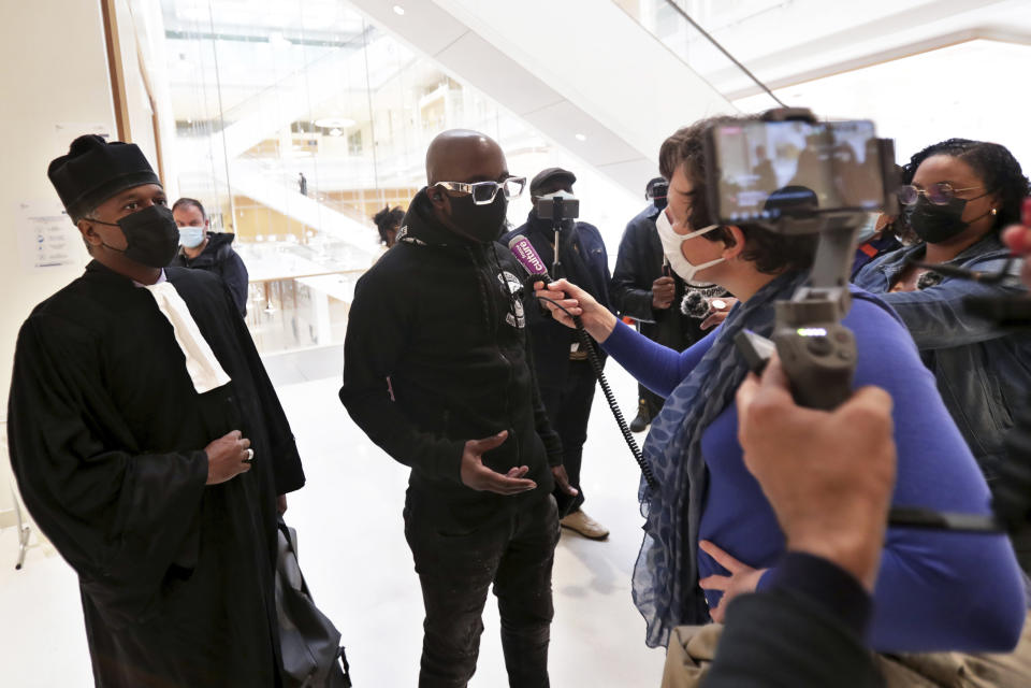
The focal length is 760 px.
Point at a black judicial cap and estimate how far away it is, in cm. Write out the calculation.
Pixel: (98, 172)
Edges: (53, 184), (146, 159)
Apparent size = sqrt((146 - 53)^2 + (184 - 159)^2) = 96 px
True size: about 20.2 cm
Depth = focal length * true size / apparent size = 760 * 20.2 / 96 = 159.9 cm
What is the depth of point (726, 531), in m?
1.099
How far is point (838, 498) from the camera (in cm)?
70.4
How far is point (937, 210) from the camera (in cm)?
183.3
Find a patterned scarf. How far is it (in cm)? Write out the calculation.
Pixel: (687, 469)
Edges: (649, 646), (781, 275)
Apparent size = sqrt((781 - 649)^2 + (646 - 275)^2) = 394 px
True size: about 63.3 cm
Depth = focal length * true size / apparent size = 760 * 63.3 / 394 = 122.1 cm
